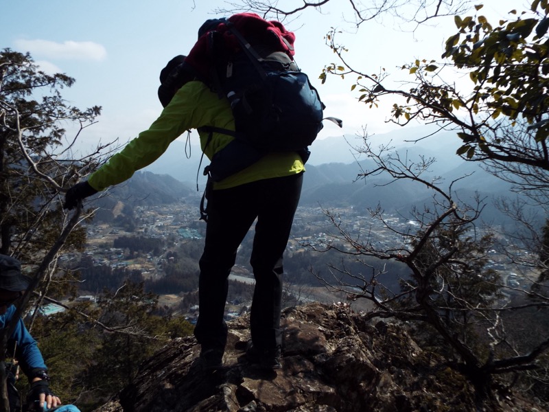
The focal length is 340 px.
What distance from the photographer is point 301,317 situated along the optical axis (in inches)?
115

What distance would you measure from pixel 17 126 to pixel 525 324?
12.7m

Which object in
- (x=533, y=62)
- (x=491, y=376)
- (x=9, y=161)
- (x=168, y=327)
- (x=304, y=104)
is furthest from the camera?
(x=168, y=327)

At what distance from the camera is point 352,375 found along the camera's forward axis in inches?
90.1

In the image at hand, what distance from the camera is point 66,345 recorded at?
29.8 ft

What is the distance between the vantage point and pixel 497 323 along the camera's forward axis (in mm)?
3043

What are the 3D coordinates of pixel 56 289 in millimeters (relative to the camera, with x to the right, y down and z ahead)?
(-6389, 2445, 9852)

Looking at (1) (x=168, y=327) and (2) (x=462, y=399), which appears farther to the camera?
(1) (x=168, y=327)

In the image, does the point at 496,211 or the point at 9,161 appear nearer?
the point at 9,161

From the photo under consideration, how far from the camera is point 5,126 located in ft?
8.12

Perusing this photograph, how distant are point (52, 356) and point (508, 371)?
982 cm

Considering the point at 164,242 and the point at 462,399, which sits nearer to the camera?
the point at 462,399

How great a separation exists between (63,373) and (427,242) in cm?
975

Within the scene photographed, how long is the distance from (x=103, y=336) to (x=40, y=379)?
13.0 meters

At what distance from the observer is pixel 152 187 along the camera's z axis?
7719cm

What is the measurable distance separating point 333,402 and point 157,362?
1.48m

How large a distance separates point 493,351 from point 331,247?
1.66 m

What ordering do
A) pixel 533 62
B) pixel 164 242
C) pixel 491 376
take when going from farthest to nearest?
pixel 164 242, pixel 491 376, pixel 533 62

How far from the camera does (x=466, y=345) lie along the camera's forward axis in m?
2.84

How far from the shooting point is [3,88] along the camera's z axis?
8.28 meters

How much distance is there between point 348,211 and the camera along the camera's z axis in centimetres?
4903

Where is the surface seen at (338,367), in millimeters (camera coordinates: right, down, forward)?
(439, 1106, 2299)

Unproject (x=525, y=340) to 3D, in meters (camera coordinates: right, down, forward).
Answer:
(6.94, 3.71, 9.30)
